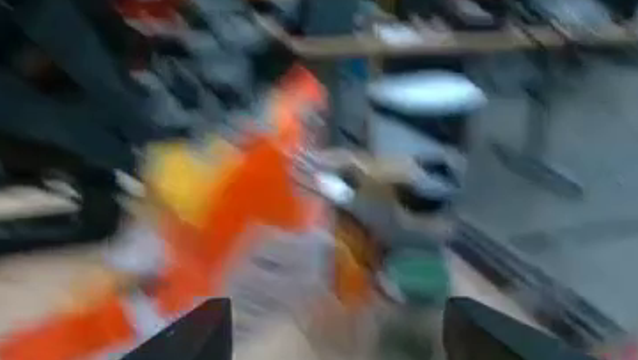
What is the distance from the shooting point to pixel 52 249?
606mm

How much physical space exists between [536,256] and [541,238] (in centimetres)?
16.4

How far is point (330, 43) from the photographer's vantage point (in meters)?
2.269

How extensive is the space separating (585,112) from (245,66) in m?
2.773

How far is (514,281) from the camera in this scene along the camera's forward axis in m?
0.556

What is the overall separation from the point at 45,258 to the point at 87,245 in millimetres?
47

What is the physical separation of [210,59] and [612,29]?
1.813 metres

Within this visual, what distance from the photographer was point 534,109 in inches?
120.45

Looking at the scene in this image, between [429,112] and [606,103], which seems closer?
[429,112]

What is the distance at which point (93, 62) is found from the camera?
193 millimetres

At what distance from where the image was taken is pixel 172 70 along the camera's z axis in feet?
7.209

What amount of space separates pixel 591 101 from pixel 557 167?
1364 millimetres

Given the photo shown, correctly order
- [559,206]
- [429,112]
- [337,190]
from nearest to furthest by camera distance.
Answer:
[337,190] < [429,112] < [559,206]

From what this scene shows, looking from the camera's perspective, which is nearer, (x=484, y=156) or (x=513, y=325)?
(x=513, y=325)

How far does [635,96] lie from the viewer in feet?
14.262

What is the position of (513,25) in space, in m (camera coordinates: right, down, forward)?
(0.844, -0.669, 2.612)

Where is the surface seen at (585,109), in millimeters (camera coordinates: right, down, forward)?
(1843, -482, 4128)

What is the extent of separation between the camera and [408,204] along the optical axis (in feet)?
1.667

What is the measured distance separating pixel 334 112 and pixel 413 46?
2.021 ft

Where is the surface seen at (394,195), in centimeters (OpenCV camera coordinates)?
(6.7, 1.5, 52.4)

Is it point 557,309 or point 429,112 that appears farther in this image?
point 429,112

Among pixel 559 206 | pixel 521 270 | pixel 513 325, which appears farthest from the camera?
pixel 559 206

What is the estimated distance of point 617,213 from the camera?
2677 mm
